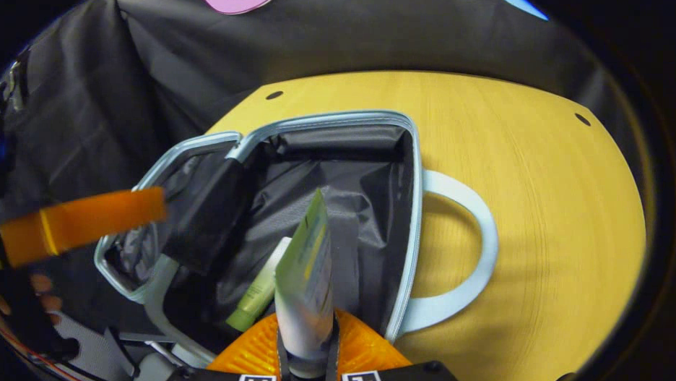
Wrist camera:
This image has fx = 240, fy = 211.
Need depth of the spot at pixel 222,371 from the camera. Measure in mm. Leave out the unit. 57
How far away from the viewer does the spot at pixel 462,116 sit in mm? Leave out the unit. 329
What's the camera depth reading for the spot at pixel 235,218 in mm? Leave out the unit. 260
Give me the depth of the spot at pixel 438,175. Measure in mm. Leave out the unit. 225
Range to the spot at pixel 443,251 in mm? Leave out the unit. 224
Checking: how far is the spot at pixel 219,207 from my camera right now in mm? Leave out the unit. 246
